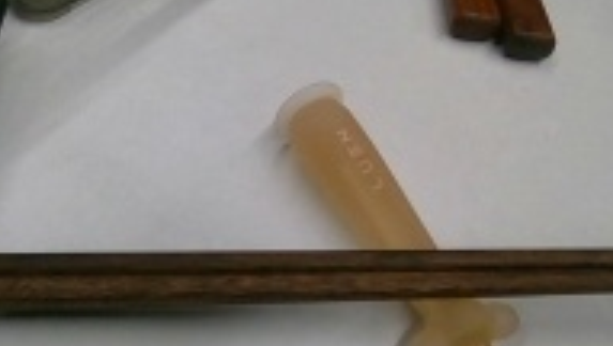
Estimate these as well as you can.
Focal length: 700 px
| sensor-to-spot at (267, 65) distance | 0.217 m. |
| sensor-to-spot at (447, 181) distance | 0.194 m. |
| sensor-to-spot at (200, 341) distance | 0.151 m. |
